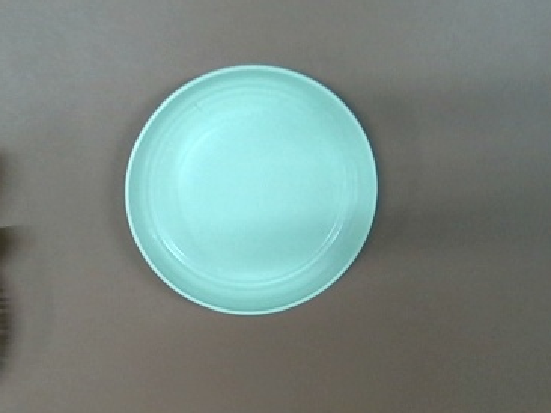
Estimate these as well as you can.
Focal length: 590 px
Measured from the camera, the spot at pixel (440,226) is 0.51 metres away.
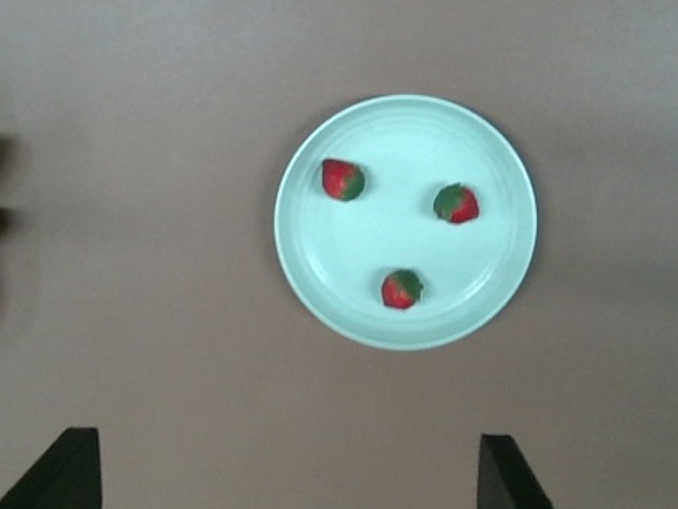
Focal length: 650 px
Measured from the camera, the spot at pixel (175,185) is 0.53 metres away.
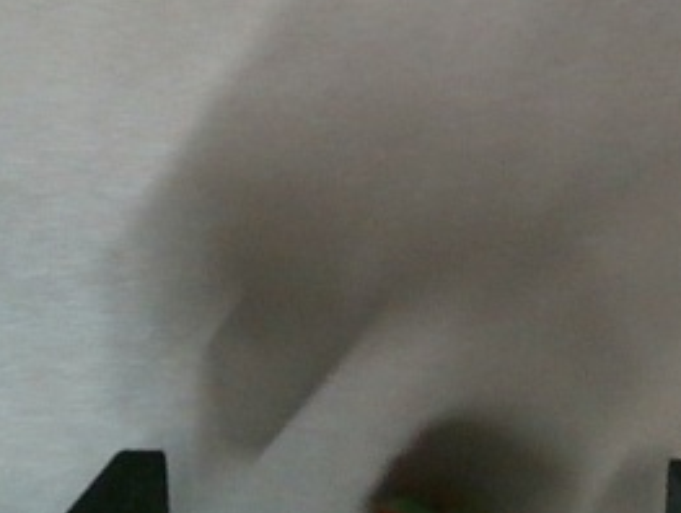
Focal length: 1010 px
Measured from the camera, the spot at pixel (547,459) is 0.17 metres away.
